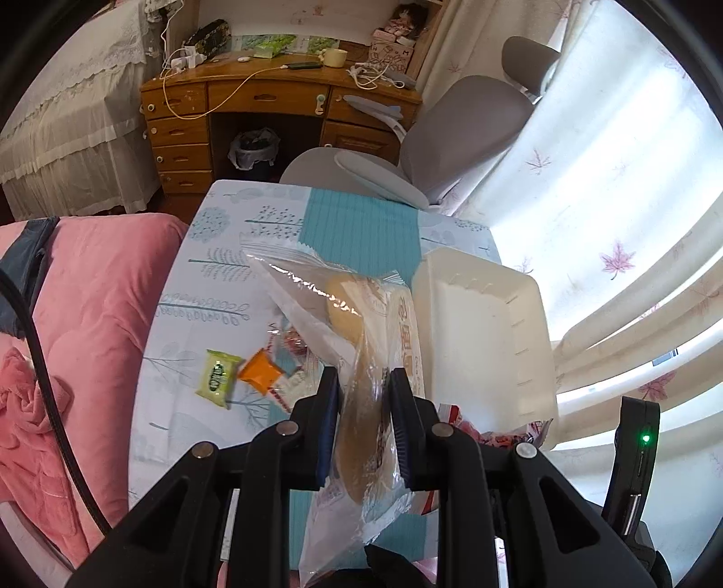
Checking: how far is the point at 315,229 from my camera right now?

0.492 m

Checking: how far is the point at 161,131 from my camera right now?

0.811 m

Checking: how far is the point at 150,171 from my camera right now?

1.012 m

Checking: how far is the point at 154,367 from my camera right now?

0.316 m

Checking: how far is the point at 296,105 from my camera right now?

0.846 m

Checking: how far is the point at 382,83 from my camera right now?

0.827 m

